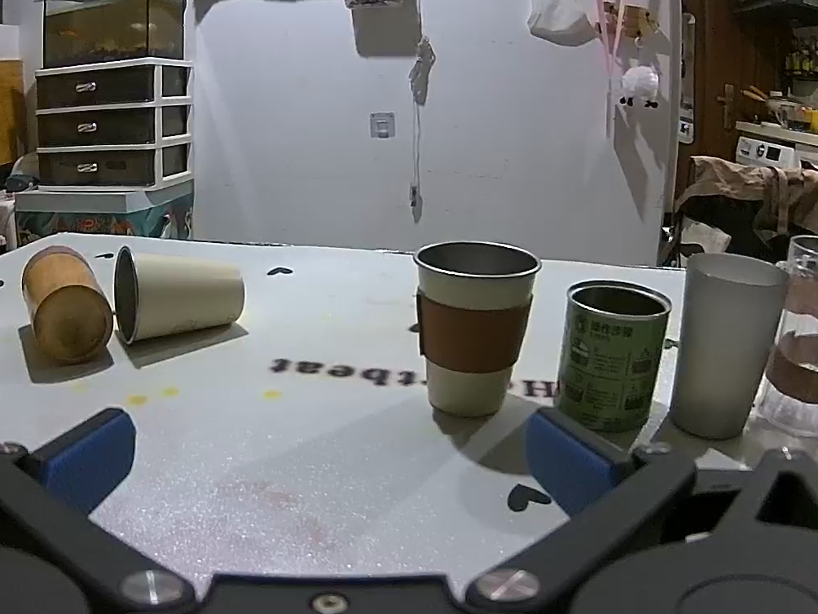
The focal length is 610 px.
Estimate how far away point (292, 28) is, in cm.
131.5
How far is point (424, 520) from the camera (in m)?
0.289
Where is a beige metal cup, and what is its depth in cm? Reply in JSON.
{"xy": [178, 294], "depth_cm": 48.9}
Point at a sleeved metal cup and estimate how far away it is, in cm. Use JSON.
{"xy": [475, 339], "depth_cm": 36.6}
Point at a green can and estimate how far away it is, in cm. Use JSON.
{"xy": [616, 358], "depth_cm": 34.7}
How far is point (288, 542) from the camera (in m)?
0.273
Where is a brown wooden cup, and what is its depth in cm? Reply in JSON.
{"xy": [68, 307], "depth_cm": 44.4}
